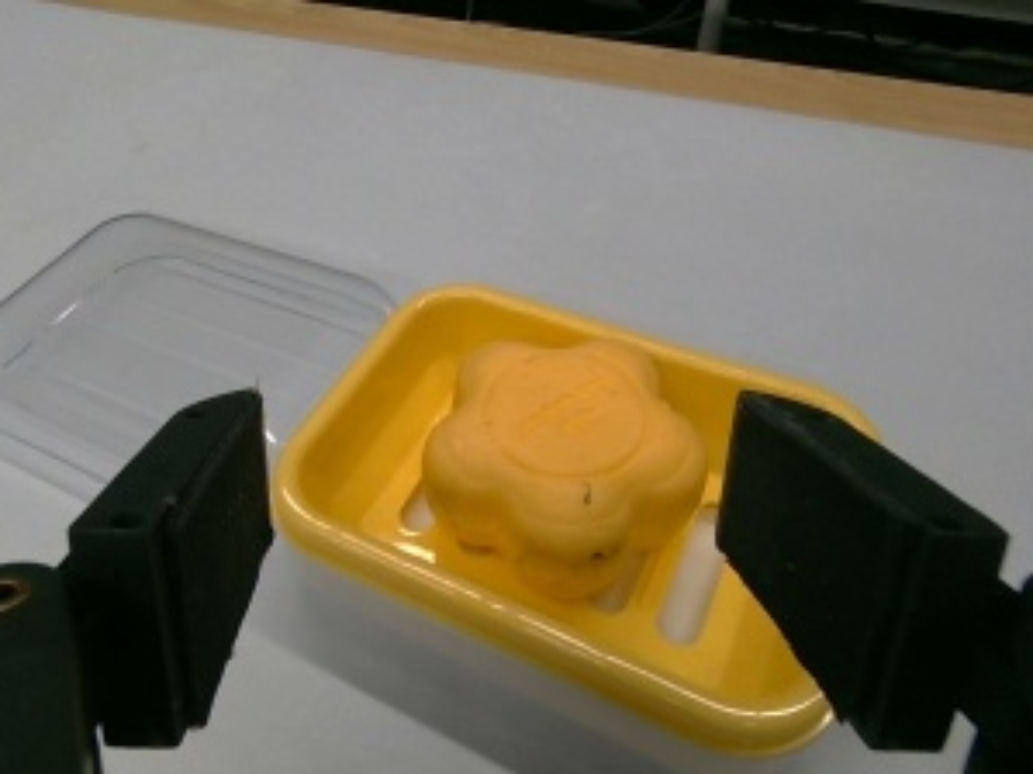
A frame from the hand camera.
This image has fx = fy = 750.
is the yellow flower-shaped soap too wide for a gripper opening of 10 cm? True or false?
false

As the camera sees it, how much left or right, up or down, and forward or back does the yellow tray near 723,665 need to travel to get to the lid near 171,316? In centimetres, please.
16.1 left, 9.3 up, 10.1 forward

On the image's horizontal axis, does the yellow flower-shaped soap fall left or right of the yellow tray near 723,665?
left

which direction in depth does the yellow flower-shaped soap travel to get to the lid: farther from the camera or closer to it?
farther

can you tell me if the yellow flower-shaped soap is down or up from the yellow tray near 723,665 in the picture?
up

